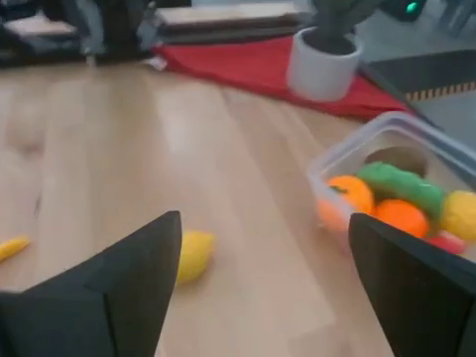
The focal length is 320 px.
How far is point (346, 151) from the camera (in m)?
0.336
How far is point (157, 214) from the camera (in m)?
0.334
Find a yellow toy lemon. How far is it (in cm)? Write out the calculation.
Position in the image: (196, 247)
Edges: (192, 280), (199, 231)
Size in pixels = √((199 − 192)² + (280 − 231)²) = 49 px
Physical size ≈ 4.2 cm
Depth = focal length × physical size ÷ size in pixels = 320 × 4.2 ÷ 49 = 27.4 cm
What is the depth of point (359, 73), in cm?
53.1
